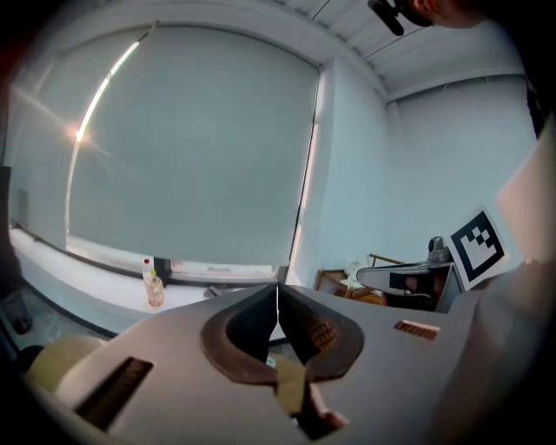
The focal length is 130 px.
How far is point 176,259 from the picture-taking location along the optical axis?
762mm

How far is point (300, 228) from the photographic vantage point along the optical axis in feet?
3.514

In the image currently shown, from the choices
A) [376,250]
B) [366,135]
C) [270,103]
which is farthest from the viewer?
[376,250]

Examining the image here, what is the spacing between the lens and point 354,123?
978mm

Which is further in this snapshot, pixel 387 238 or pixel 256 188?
pixel 387 238

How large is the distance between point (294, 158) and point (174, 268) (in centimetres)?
138.5

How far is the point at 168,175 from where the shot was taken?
2.252 ft

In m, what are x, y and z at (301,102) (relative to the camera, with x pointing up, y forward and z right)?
(1.109, 0.963, 0.221)

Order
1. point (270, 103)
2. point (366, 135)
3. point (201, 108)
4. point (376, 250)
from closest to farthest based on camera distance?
point (201, 108)
point (270, 103)
point (366, 135)
point (376, 250)

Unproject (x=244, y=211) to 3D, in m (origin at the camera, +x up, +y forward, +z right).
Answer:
(0.069, 0.914, -0.238)

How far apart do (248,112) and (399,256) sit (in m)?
2.663

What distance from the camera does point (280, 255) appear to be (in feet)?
3.490

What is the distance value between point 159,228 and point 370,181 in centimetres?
181.0

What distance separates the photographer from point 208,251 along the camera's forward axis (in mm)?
848

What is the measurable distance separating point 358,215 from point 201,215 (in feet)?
4.097

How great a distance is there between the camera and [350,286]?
2.209 ft

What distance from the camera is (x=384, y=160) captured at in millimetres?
1229

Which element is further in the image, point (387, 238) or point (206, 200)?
point (387, 238)

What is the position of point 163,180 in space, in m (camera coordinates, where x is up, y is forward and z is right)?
(0.268, 0.680, -0.747)

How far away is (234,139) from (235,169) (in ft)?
0.744

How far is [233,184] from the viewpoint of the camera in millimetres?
862

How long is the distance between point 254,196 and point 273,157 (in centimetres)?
33.8
